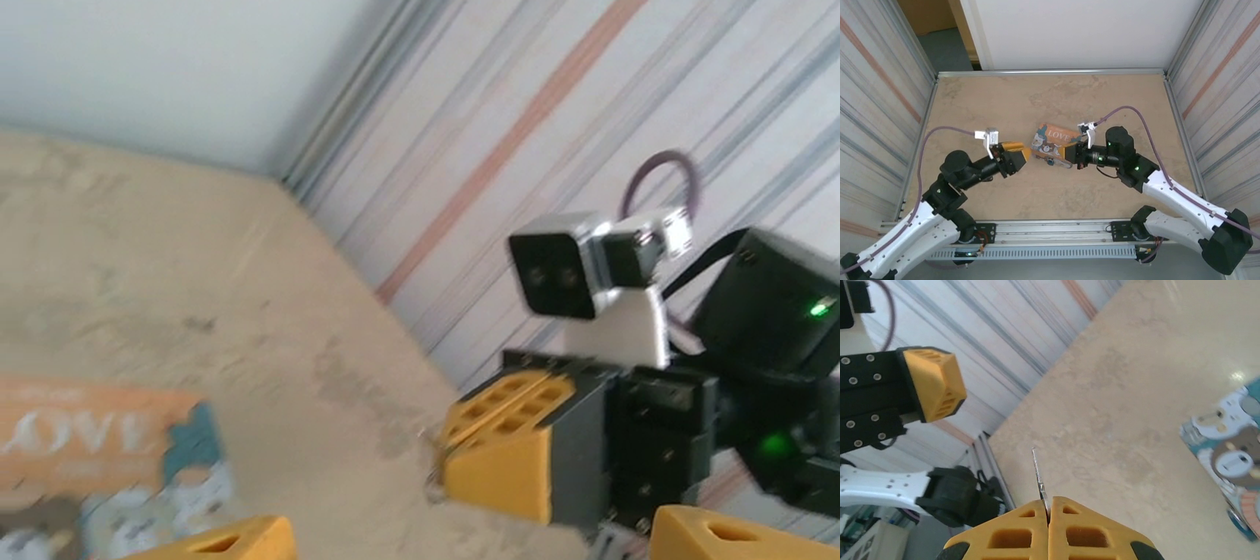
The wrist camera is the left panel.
the tin at [88, 447] forward distance from tips along the tool axis (cm): 17.6
